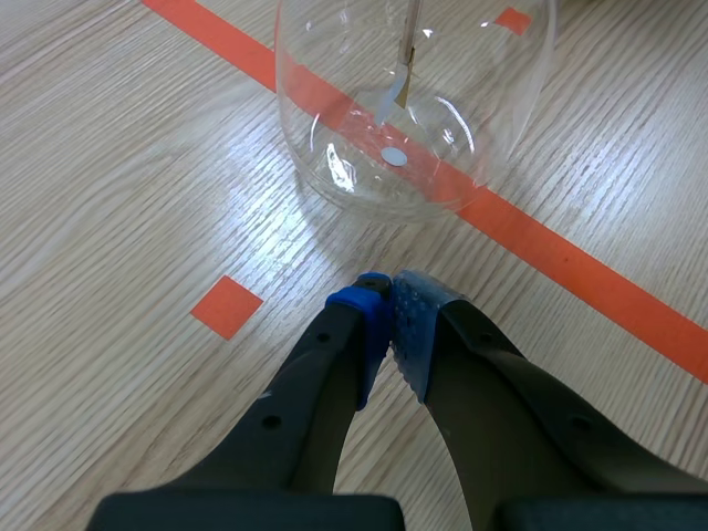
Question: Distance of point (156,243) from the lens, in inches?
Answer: About 7.0 in.

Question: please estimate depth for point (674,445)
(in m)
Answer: About 0.150 m.

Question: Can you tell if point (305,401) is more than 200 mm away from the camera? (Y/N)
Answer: N.

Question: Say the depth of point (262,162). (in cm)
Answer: About 19.4 cm.

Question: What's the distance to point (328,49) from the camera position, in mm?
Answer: About 222 mm.

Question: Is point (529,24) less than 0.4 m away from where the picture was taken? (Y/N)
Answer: Y.

